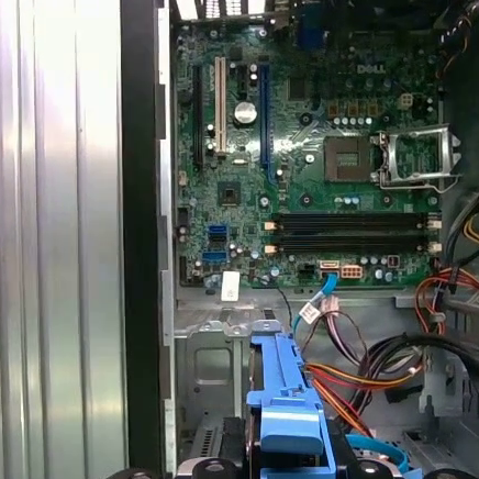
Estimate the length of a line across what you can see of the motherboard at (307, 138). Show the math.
True size ≈ 23.1 cm
Edge pixels: (307, 34), (307, 287)
Apparent size = 287 - 34 = 253 px
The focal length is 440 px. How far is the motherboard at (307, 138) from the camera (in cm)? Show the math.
Distance = focal length · true size / apparent size = 440 · 23.1 / 253 = 40.2 cm
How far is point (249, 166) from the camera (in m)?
0.402
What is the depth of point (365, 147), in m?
0.400
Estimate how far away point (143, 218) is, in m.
0.247
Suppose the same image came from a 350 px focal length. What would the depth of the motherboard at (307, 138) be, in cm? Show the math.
Distance = focal length · true size / apparent size = 350 · 23.1 / 253 = 32.0 cm
